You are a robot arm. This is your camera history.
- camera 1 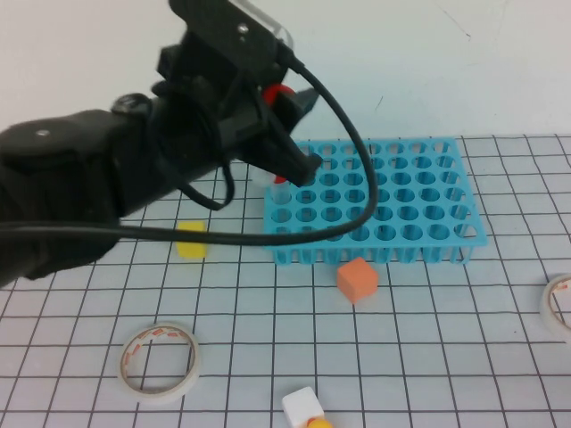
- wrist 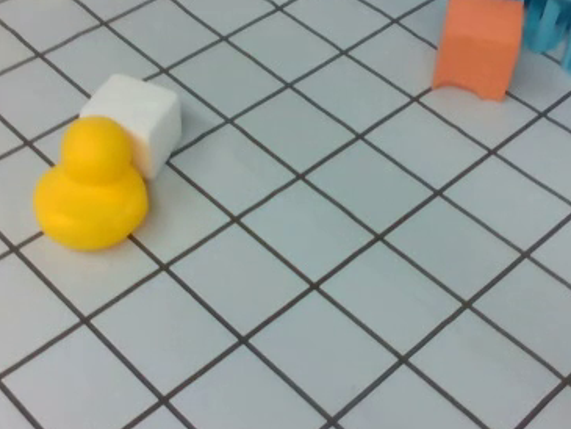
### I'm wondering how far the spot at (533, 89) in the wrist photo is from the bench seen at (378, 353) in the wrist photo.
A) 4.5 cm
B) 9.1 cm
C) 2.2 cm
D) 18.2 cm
D

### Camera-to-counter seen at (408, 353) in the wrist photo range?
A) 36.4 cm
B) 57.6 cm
A

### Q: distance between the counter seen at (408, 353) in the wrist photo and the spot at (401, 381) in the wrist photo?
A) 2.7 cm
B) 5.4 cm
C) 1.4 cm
C

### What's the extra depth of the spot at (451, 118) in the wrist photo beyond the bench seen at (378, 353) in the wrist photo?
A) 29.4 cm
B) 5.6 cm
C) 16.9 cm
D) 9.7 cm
D

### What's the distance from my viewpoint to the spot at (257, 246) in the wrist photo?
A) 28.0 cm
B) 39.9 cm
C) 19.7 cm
B

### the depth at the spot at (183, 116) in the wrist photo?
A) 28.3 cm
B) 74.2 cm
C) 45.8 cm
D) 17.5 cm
C

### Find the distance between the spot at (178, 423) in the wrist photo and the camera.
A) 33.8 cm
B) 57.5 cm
A

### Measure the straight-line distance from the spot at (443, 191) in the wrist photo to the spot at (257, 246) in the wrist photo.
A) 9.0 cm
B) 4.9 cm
A

